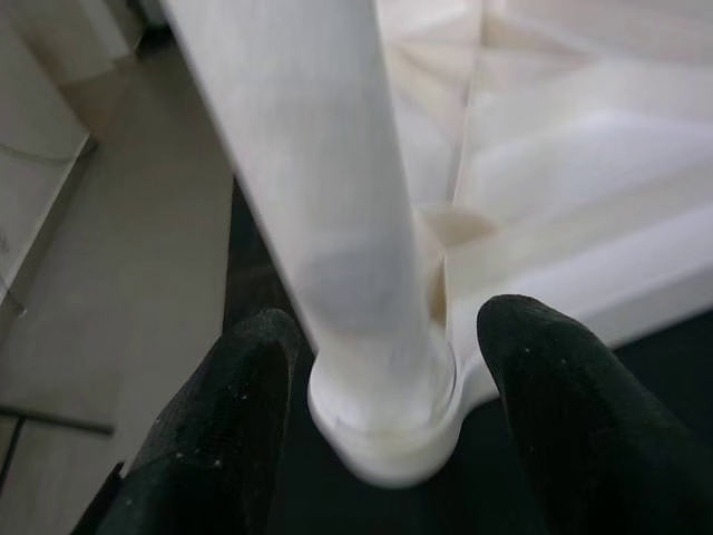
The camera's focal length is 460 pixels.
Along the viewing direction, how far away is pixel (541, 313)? 0.083 m
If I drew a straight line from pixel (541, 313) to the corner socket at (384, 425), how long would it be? 0.085 m
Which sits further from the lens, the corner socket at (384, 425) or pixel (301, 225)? the corner socket at (384, 425)
